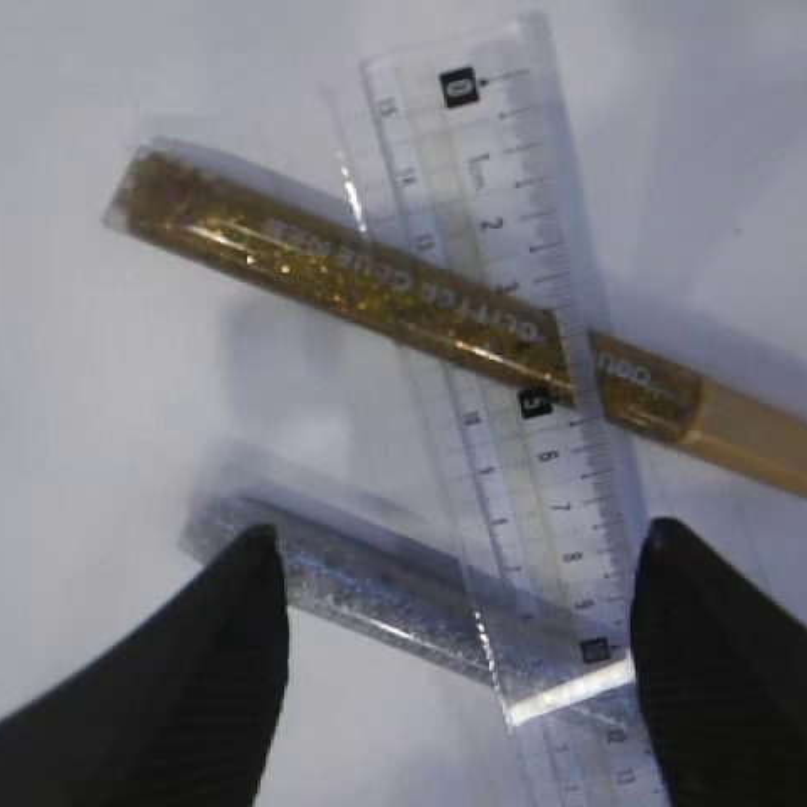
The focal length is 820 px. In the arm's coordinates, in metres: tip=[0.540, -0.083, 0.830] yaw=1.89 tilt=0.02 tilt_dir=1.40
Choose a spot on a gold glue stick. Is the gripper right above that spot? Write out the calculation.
Gold glue stick: pixel (431, 321)
Going straight down, the gripper lands at: (451, 429)
Offset right in the image ≈ -0.003 m
Offset up in the image ≈ 0.025 m
Image right, in the arm's axes = (cos(yaw), sin(yaw)) = (cos(1.89), sin(1.89)) = (-0.314, 0.949)
Image up, in the arm's axes = (-sin(yaw), cos(yaw)) = (-0.949, -0.314)
Move = offset right · image right + offset up · image up = -0.003 · (-0.314, 0.949) + 0.025 · (-0.949, -0.314) = (-0.023, -0.011) m
Goal = tip + move = (0.540, -0.083) + (-0.023, -0.011) = (0.517, -0.094) m
Length of the move = √((-0.023)² + (-0.011)²) = 0.025 m
Lined up (within 0.02 m)? 0.025 ≥ 0.02, so no
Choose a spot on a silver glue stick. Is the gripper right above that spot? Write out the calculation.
Silver glue stick: pixel (380, 589)
Going straight down, the gripper lands at: (451, 429)
Offset right in the image ≈ -0.013 m
Offset up in the image ≈ -0.027 m
Image right, in the arm's axes = (cos(yaw), sin(yaw)) = (cos(1.89), sin(1.89)) = (-0.314, 0.949)
Image up, in the arm's axes = (-sin(yaw), cos(yaw)) = (-0.949, -0.314)
Move = offset right · image right + offset up · image up = -0.013 · (-0.314, 0.949) + (-0.027) · (-0.949, -0.314) = (0.030, -0.004) m
Goal = tip + move = (0.540, -0.083) + (0.030, -0.004) = (0.570, -0.087) m
Length of the move = √(0.030² + (-0.004)²) = 0.030 m
Lined up (within 0.02 m)? 0.030 ≥ 0.02, so no
